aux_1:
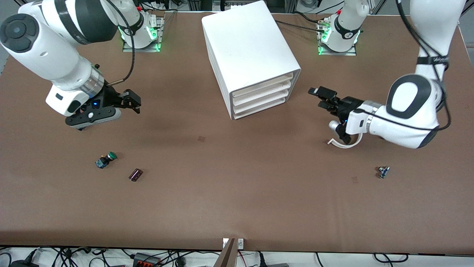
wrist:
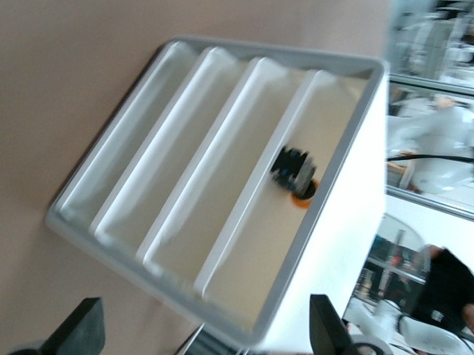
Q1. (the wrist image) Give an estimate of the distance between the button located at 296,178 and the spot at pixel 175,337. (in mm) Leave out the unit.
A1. 547

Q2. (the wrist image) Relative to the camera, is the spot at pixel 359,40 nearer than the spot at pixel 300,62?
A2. No

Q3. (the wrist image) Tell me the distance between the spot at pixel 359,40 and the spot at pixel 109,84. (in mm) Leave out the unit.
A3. 1025

